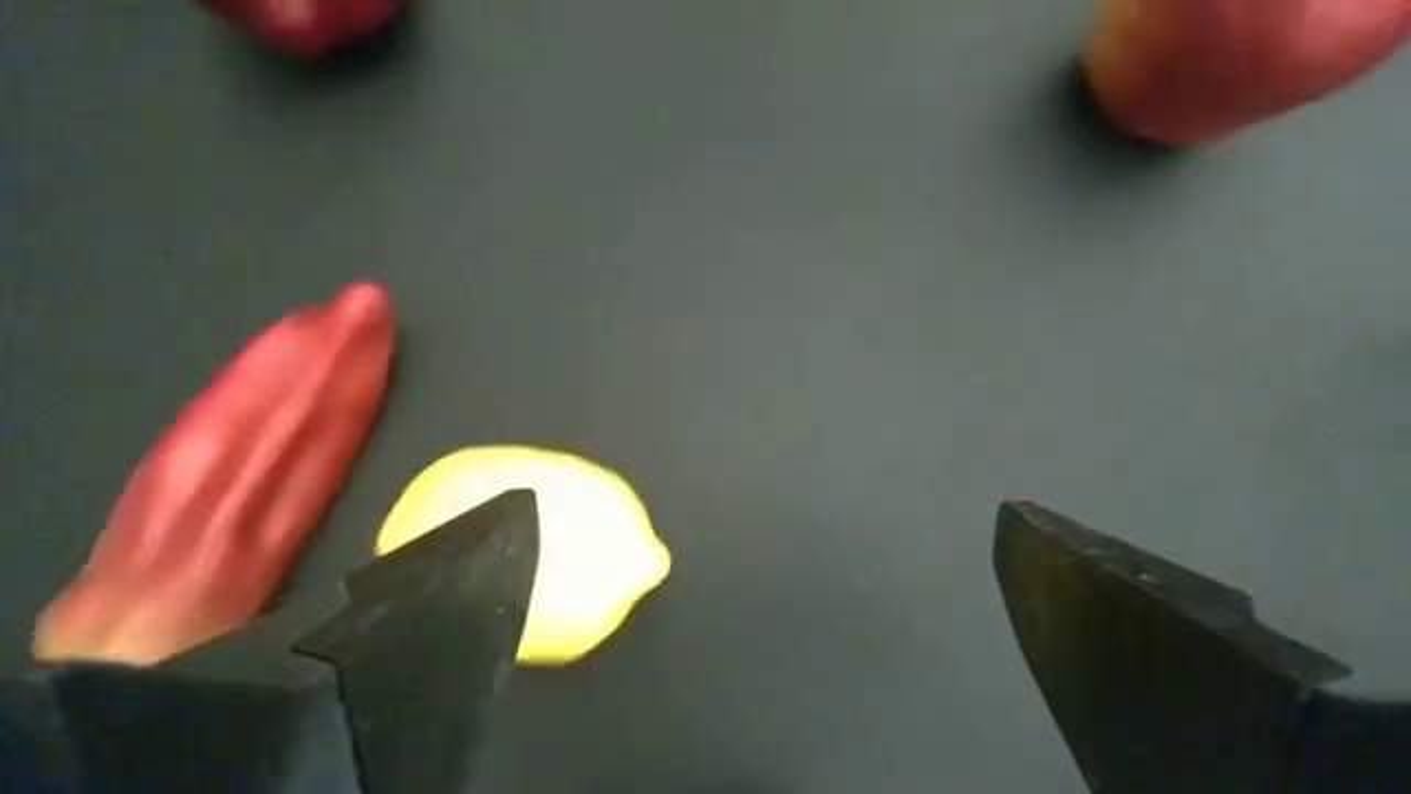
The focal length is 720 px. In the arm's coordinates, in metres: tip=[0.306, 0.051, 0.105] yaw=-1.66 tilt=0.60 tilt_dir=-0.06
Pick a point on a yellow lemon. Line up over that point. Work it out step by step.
Yellow lemon: pixel (605, 559)
Going straight down, the gripper lands at: (751, 549)
Gap right in the image: about -0.038 m
Gap up in the image: about -0.003 m
Image right, in the arm's axes = (cos(yaw), sin(yaw)) = (cos(-1.66), sin(-1.66)) = (-0.089, -0.996)
Image up, in the arm's axes = (-sin(yaw), cos(yaw)) = (0.996, -0.089)
Move = gap right * image right + gap up * image up = -0.038 * (-0.089, -0.996) + (-0.003) * (0.996, -0.089) = (0.000, 0.038) m
Target = tip + move = (0.306, 0.051) + (0.000, 0.038) = (0.306, 0.089) m
Distance to move = sqrt(0.000^2 + 0.038^2) = 0.038 m
Already lined up (within 0.02 m)? 0.038 >= 0.02, so no
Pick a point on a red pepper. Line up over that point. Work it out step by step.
Red pepper: pixel (237, 477)
Going straight down, the gripper lands at: (751, 549)
Gap right in the image: about -0.137 m
Gap up in the image: about 0.017 m
Image right, in the arm's axes = (cos(yaw), sin(yaw)) = (cos(-1.66), sin(-1.66)) = (-0.089, -0.996)
Image up, in the arm's axes = (-sin(yaw), cos(yaw)) = (0.996, -0.089)
Move = gap right * image right + gap up * image up = -0.137 * (-0.089, -0.996) + 0.017 * (0.996, -0.089) = (0.029, 0.135) m
Target = tip + move = (0.306, 0.051) + (0.029, 0.135) = (0.335, 0.186) m
Distance to move = sqrt(0.029^2 + 0.135^2) = 0.138 m
Already lined up (within 0.02 m)? 0.138 >= 0.02, so no
